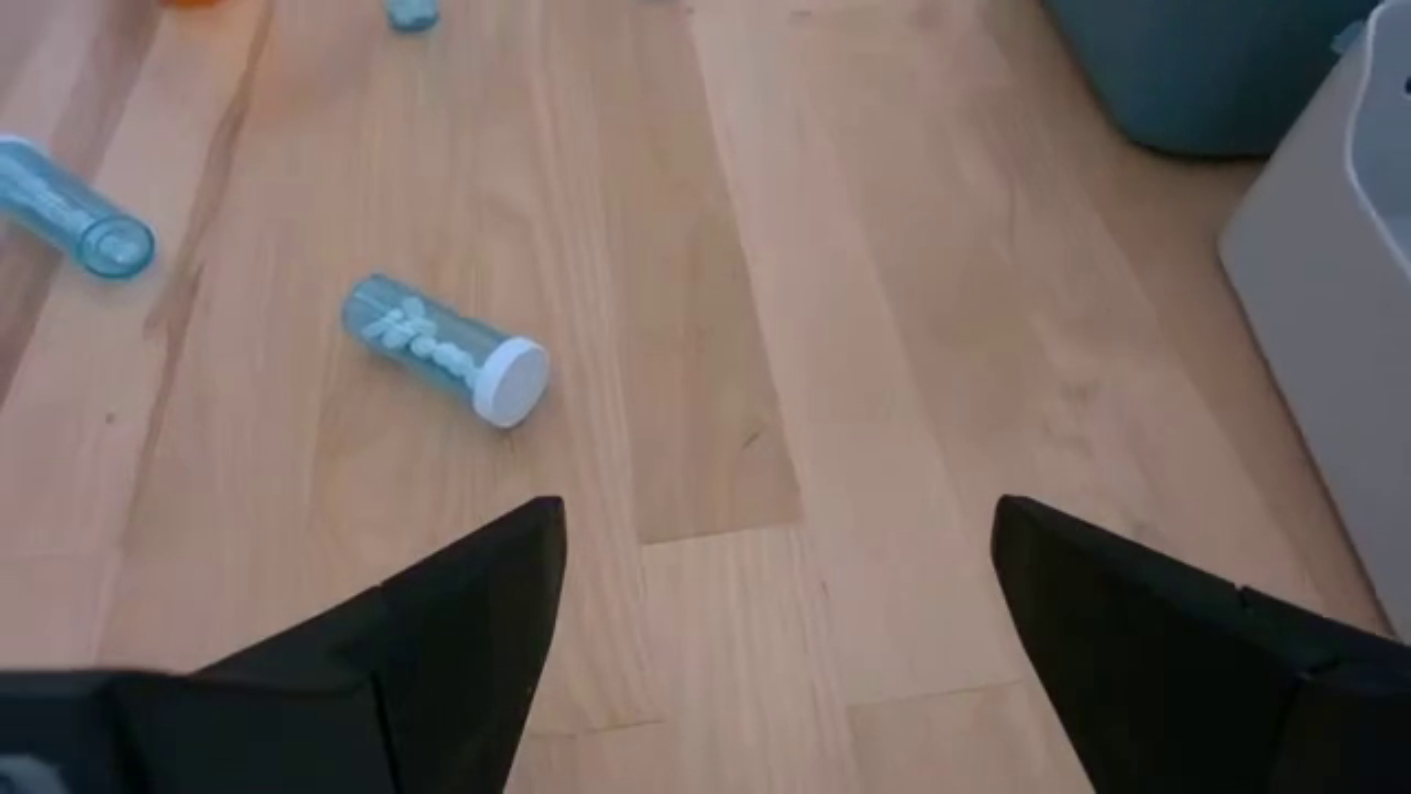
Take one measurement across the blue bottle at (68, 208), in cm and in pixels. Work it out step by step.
Physical span ≈ 2.1 cm
Endpoints: (47, 240), (85, 186)
Span in pixels = √((85 − 47)² + (240 − 186)²) = 66 px
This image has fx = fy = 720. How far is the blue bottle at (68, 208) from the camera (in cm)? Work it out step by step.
Depth = focal length × physical span ÷ span in pixels = 720 × 2.1 ÷ 66 = 22.9 cm
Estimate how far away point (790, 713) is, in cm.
17.9
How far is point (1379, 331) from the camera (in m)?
0.194
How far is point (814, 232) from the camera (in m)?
0.264
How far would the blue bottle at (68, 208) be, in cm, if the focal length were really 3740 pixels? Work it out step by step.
Depth = focal length × physical span ÷ span in pixels = 3740 × 2.1 ÷ 66 = 119.0 cm
